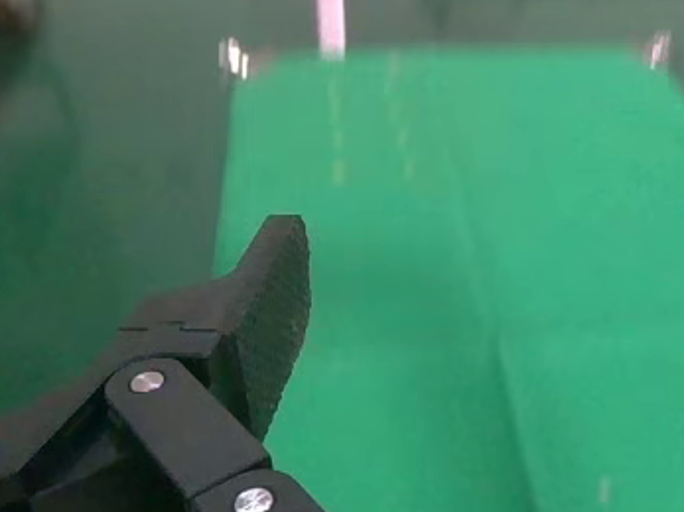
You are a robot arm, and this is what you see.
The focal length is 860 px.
Input: depth from camera for the spot at pixel column 649, row 440
(Unit: mm) Number only.
Output: 697
Input: The spot at pixel column 403, row 420 closer than 1000 millimeters to the lens?
Output: Yep
Input: Where along the depth axis is the spot at pixel column 391, row 471, counting from the camera, in mm? Number only.
Output: 722
Input: distance camera the spot at pixel column 602, row 373
(Unit: mm) Number only.
Output: 761
Input: Distance of the spot at pixel column 568, row 404 from the lens, in mm? Number only.
Output: 743
Input: Give me the depth of the spot at pixel column 614, row 351. (Unit: mm) Number only.
Output: 778
Input: what is distance of the spot at pixel column 342, row 442 to the camera
(Unit: mm) Number only.
Output: 755
